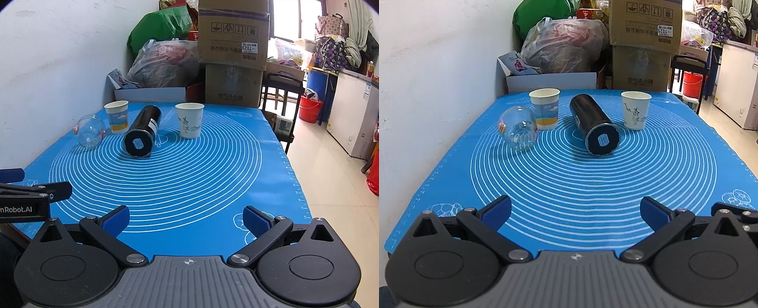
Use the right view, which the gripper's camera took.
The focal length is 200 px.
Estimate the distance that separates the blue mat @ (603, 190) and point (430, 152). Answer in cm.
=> 36.8 centimetres
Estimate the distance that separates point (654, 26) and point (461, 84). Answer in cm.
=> 63.7 centimetres
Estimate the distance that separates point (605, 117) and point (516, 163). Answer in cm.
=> 18.2 centimetres
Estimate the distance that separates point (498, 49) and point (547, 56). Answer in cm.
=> 20.3 centimetres
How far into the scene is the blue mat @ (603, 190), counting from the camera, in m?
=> 0.285 metres
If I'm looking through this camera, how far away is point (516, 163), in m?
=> 0.352 metres
